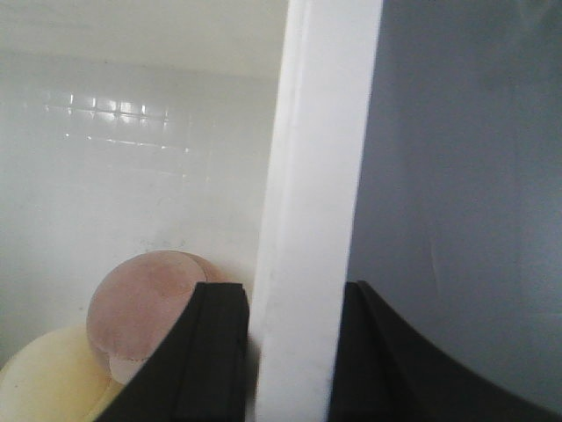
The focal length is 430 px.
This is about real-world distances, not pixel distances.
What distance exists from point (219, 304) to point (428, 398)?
2.04 inches

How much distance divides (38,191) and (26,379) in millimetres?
142

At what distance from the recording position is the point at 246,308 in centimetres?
10.3

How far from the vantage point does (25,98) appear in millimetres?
338

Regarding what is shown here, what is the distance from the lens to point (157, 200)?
12.57 inches

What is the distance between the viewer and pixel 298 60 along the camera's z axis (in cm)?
8.5

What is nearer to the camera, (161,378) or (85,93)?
(161,378)

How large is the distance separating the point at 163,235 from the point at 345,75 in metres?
0.213

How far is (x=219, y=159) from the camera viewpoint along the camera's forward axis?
0.317 metres

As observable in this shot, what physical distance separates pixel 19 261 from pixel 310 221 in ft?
1.102

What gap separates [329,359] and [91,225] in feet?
0.927

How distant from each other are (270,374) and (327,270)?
0.023 metres

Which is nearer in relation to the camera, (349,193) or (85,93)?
(349,193)

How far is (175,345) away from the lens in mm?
88

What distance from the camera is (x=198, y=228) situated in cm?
29.2

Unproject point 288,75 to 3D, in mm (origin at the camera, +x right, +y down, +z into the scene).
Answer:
(2, -25, 90)

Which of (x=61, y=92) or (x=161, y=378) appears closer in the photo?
(x=161, y=378)

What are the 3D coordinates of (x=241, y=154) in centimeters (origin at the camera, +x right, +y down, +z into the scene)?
(-2.8, -3.0, 31.0)

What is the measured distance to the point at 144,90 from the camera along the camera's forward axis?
306 mm

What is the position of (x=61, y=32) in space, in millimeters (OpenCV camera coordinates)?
(-149, -112, 298)

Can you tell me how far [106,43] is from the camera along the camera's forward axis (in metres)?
0.299
